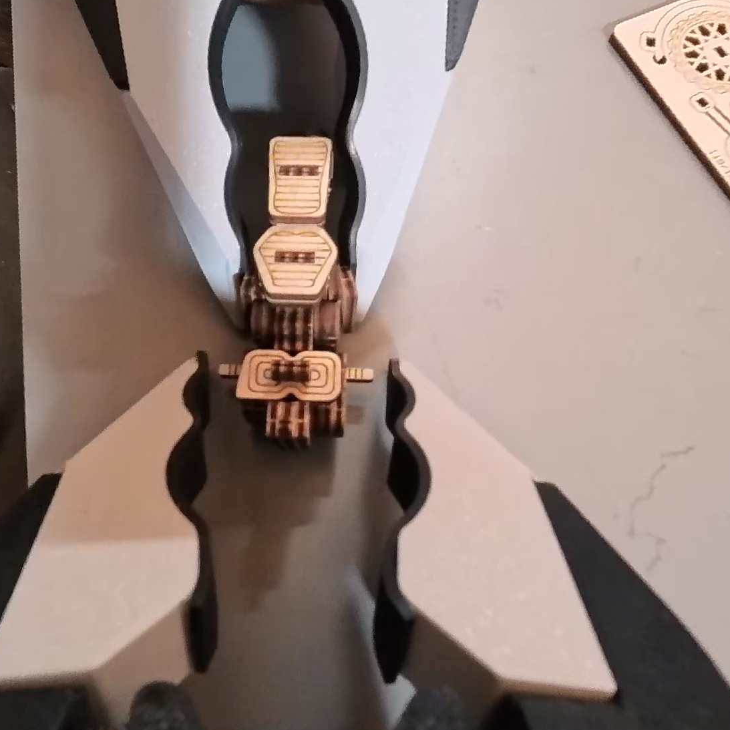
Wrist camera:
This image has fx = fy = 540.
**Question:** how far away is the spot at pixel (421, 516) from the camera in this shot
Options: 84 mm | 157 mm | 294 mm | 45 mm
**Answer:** 84 mm

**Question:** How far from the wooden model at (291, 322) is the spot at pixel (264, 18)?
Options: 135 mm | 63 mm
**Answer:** 135 mm

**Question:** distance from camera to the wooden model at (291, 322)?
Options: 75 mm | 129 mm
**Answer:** 129 mm

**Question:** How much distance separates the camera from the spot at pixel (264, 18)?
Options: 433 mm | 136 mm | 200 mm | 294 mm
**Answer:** 200 mm

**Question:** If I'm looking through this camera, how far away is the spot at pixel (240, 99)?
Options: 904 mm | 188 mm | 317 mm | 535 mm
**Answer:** 188 mm

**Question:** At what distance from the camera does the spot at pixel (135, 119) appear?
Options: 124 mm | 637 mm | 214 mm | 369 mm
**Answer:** 124 mm

